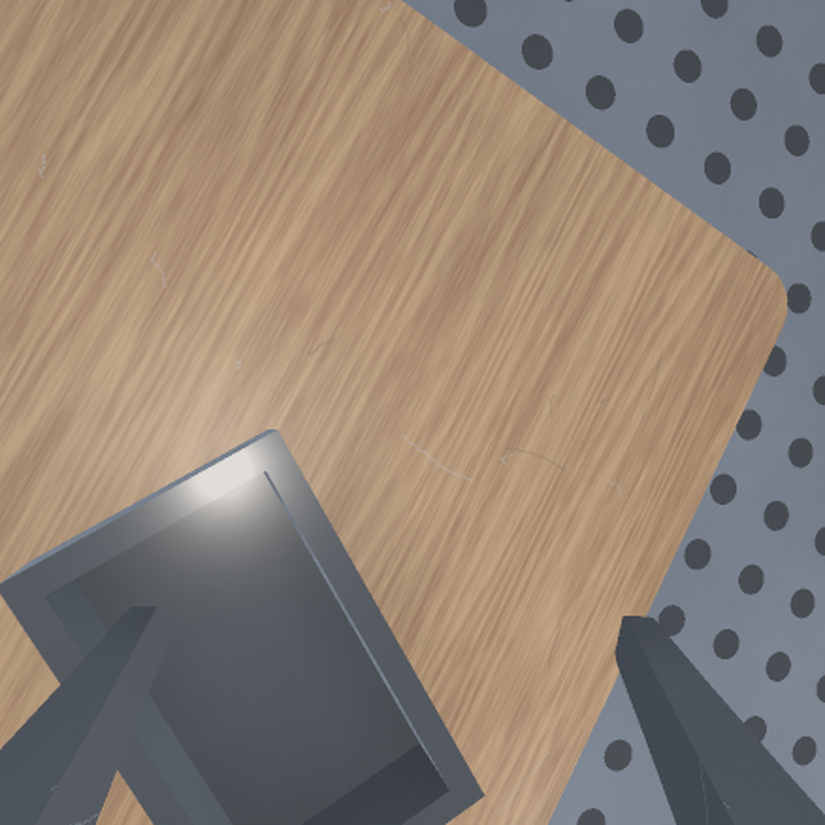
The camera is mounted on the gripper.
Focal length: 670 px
Is it an upward or downward move in the gripper's image to point at the tray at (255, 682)? Answer in JSON.
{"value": "down"}
Should the end effector go left or right so it's aligned with the tray? Answer in JSON.
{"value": "left"}
Horizontal and vertical move so the jaws point at the surface at (14, 270) in m? Answer in JSON. Use signs: + is right and down.
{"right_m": -0.100, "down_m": -0.058}
Please tell me if, in the camera image, the end effector must shift up or down to be aimed at the surface at (513, 645). Answer in JSON.
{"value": "down"}
From where this photo was taken, how far away is the tray in m? Answer in JSON.
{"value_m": 0.192}
